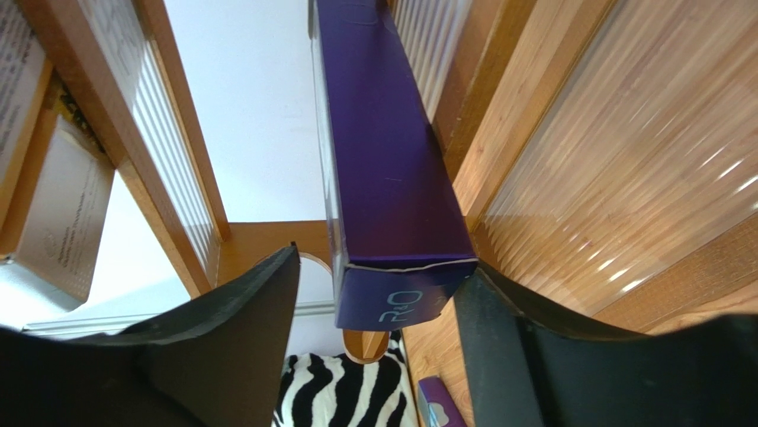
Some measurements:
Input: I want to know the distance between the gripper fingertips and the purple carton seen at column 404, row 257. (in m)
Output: 0.041 meters.
